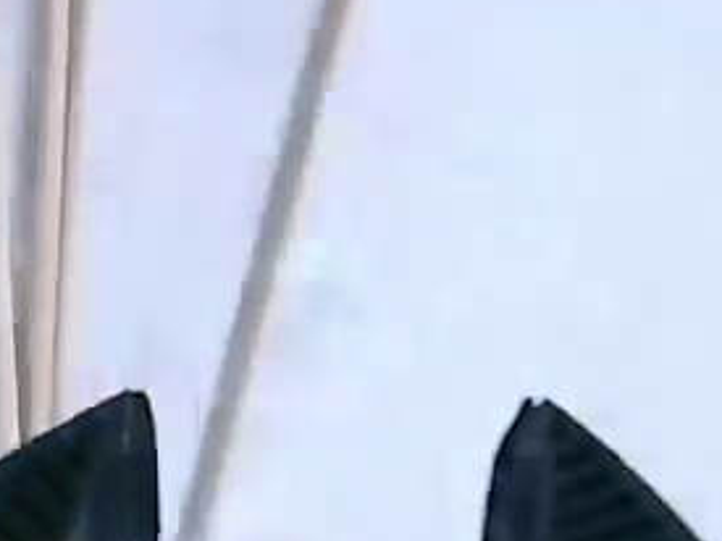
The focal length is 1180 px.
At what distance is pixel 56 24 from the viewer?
0.241 metres

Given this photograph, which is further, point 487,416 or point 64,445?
point 487,416

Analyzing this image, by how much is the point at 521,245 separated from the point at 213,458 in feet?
0.289

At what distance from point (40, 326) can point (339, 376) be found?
69mm

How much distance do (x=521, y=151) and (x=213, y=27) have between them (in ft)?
0.260

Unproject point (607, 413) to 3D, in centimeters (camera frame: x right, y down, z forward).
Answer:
(5.9, 3.5, 29.7)

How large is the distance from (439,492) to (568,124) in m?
0.092

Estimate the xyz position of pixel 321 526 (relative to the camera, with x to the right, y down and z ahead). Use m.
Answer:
(-0.009, 0.058, 0.271)

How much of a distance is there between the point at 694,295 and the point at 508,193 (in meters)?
0.057

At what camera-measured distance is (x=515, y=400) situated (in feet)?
0.943

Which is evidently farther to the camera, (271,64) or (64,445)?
(271,64)

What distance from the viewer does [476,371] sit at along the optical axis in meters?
0.283

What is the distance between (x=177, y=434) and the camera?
10.08 inches

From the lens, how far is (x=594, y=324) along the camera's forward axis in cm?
29.3

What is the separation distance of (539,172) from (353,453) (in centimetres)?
8.0

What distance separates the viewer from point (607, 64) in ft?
0.957

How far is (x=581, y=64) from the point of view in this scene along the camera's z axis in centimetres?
28.9

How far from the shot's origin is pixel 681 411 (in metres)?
0.304

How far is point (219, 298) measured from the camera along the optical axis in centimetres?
25.8

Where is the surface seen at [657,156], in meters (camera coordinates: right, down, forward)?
(0.072, -0.028, 0.298)
